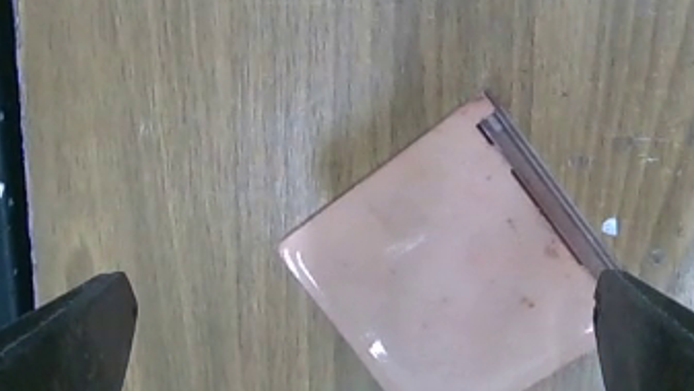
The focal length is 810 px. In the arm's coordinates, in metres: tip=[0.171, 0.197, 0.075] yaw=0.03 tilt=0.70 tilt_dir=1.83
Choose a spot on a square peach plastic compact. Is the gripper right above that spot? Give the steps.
Square peach plastic compact: pixel (454, 264)
Spot straight below the gripper: (407, 225)
Error right in the image ~ 0.012 m
Error up in the image ~ -0.009 m
Image right, in the arm's axes = (cos(yaw), sin(yaw)) = (cos(0.03), sin(0.03)) = (1.000, 0.030)
Image up, in the arm's axes = (-sin(yaw), cos(yaw)) = (-0.030, 1.000)
Move = error right * image right + error up * image up = 0.012 * (1.000, 0.030) + (-0.009) * (-0.030, 1.000) = (0.012, -0.009) m
New position = tip + move = (0.171, 0.197) + (0.012, -0.009) = (0.183, 0.188) m
Distance to move = sqrt(0.012**2 + (-0.009)**2) = 0.015 m
Lined up (within 0.02 m)? 0.015 < 0.02, so yes
